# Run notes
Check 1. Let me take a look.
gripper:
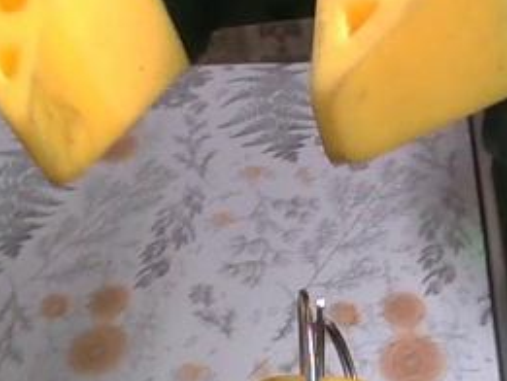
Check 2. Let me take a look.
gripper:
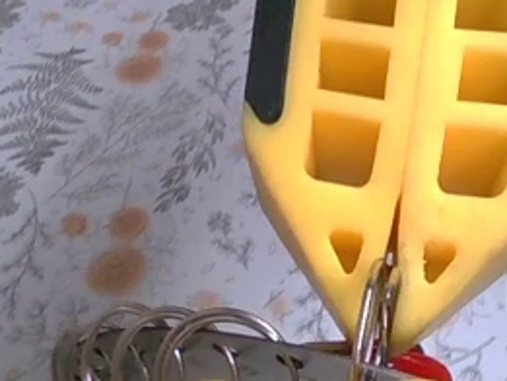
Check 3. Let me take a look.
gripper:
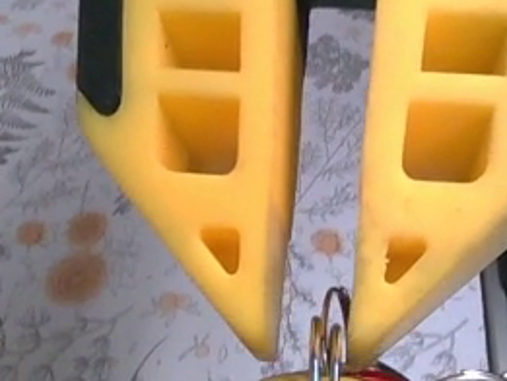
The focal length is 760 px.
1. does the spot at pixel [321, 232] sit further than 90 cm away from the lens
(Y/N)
N
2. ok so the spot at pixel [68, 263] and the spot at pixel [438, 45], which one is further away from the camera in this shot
the spot at pixel [68, 263]
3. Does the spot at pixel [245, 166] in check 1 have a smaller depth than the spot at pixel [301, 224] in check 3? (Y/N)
N
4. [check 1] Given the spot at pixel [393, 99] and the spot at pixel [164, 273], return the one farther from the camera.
the spot at pixel [164, 273]
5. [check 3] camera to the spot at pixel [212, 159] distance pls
11.1 cm
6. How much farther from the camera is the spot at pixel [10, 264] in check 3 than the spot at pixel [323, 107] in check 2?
40.1 cm
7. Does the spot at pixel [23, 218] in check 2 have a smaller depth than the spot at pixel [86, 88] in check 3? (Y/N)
N
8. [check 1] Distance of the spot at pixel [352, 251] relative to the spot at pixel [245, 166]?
13.4 cm
